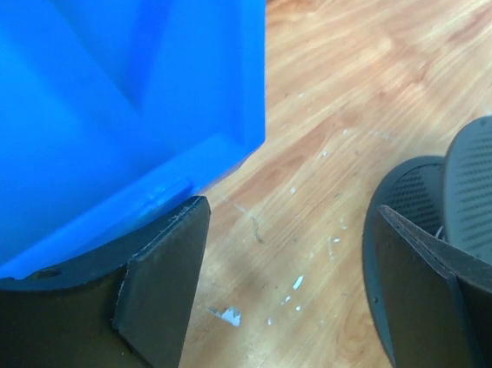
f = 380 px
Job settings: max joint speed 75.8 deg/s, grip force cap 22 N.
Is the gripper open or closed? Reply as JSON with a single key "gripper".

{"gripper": "open"}

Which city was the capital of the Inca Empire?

Cusco was the capital of the Inca Empire.

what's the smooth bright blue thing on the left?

Looks like a plastic bin

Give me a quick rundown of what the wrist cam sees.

A blue plastic container fills the upper left, over a wood-look surface with some pale scuffs or flecks on it. Two dark gripper fingers come in from the bottom corners. At the right edge there are dark grey rounded pieces with a ridged, textured face.

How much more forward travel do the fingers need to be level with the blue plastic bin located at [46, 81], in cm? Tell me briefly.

6.5 centimeters or so.

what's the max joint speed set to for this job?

75.8 deg/s

